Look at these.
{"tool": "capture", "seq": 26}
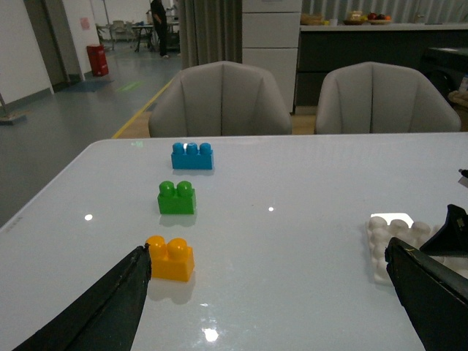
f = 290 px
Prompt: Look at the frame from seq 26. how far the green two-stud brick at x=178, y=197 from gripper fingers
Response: 43.8 centimeters

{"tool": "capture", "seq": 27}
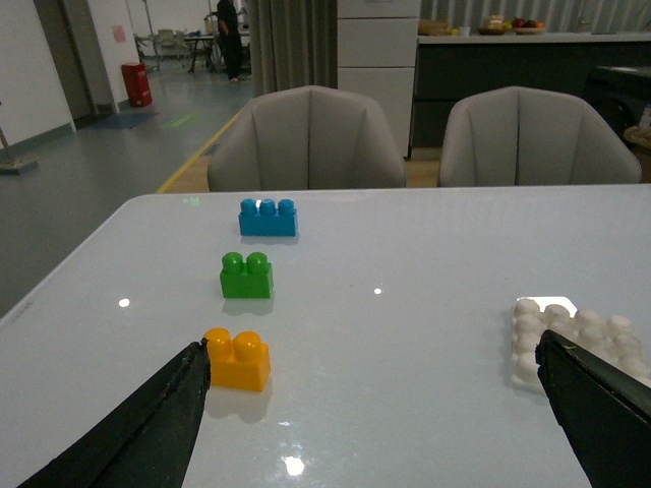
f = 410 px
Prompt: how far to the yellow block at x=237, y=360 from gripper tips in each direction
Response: 9.4 centimeters left / 22.1 centimeters down / 21.1 centimeters forward

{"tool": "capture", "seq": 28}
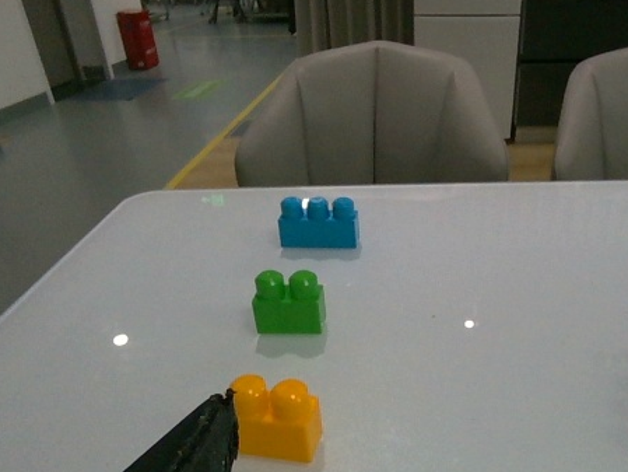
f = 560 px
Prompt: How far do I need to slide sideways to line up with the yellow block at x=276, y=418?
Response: 9.4 centimeters left

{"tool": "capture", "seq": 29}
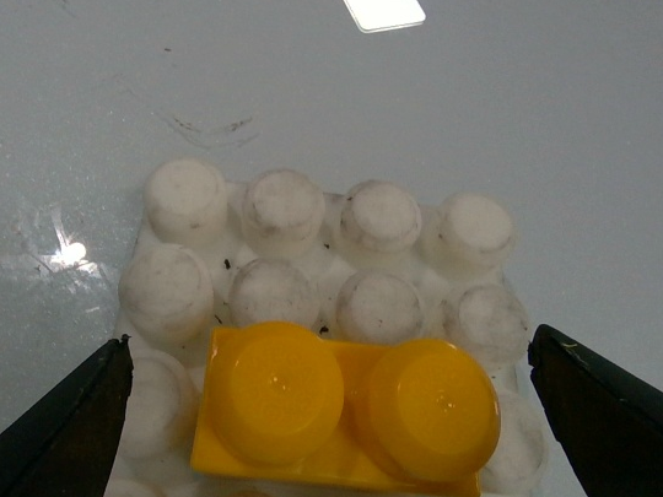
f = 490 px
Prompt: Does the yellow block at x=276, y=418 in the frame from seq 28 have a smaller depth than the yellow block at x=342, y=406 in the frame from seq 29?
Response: No

